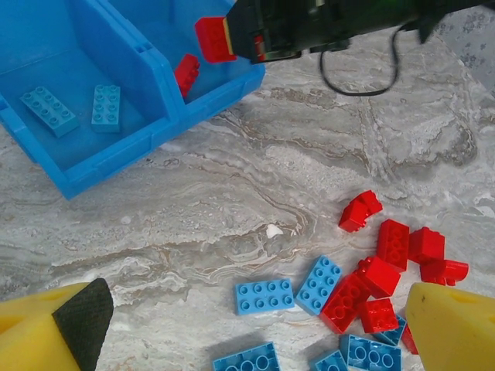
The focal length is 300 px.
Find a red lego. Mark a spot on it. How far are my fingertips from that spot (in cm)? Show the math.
Where the fingertips would meet: pixel (255, 300), depth ~ 9.3 cm
Red lego: pixel (394, 233), depth ~ 40.3 cm
Forward = object depth - fingertip depth = 40.3 - 9.3 = 31.0 cm
Right of the fingertips ~ 19.0 cm
Down from the fingertips ~ 2.9 cm
Total distance = sqrt(forward**2 + right**2 + down**2) = sqrt(31.0**2 + 19.0**2 + 2.9**2) = 36.5 cm
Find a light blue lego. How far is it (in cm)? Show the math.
Location: (320, 282)
Edge pixels: (304, 309), (332, 262)
Span in pixels = sqrt((332 - 304)**2 + (309 - 262)**2) = 55 px
Actual span ~ 6.5 cm
Depth = focal length * actual span / span in pixels = 300 * 6.5 / 55 = 35.5 cm
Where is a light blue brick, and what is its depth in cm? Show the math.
Location: (60, 121)
Edge pixels: (30, 91), (70, 131)
Span in pixels = sqrt((70 - 30)**2 + (131 - 91)**2) = 57 px
Actual span ~ 7.0 cm
Depth = focal length * actual span / span in pixels = 300 * 7.0 / 57 = 36.8 cm
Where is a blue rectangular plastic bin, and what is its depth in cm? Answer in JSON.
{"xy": [67, 46], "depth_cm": 43.2}
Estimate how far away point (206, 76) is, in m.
0.478
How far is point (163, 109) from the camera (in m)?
0.356
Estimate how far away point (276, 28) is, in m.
0.253
